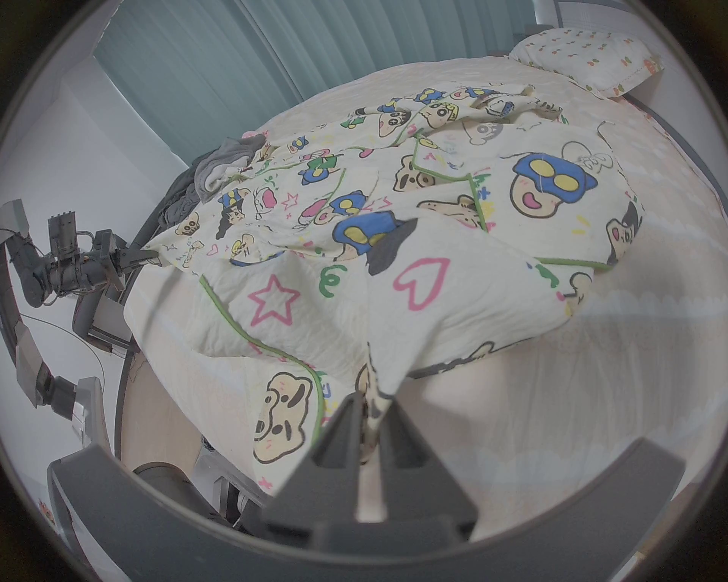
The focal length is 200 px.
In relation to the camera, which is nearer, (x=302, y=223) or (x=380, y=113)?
(x=302, y=223)

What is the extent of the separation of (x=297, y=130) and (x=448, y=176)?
51.1 centimetres

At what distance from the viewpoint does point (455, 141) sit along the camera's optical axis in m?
0.151

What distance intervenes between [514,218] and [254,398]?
173mm

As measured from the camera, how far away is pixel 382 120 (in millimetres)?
197

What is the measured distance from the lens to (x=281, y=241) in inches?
6.18

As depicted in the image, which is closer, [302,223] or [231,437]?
[231,437]

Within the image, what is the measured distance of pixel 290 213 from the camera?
183mm

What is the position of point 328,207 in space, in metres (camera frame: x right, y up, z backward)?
(-0.031, 0.074, -0.164)

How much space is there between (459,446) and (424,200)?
13.2 cm

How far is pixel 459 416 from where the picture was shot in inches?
2.65

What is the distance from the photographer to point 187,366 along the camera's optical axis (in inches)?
5.72

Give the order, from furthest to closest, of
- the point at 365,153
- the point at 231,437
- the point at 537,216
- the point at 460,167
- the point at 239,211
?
the point at 239,211 > the point at 365,153 > the point at 460,167 > the point at 231,437 > the point at 537,216

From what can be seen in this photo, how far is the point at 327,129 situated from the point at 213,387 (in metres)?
0.349

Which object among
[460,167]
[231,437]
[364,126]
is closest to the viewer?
[231,437]

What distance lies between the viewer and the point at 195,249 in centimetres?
23.6

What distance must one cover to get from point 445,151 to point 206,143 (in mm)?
2171

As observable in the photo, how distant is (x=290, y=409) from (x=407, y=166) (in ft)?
0.622

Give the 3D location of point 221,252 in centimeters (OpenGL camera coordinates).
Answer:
(-16.9, 4.6, -20.1)

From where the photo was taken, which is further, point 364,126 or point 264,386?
point 364,126

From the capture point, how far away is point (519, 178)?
0.260ft

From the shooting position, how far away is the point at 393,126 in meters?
0.192

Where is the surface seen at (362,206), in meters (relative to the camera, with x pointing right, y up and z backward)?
(0.000, 0.068, -0.150)
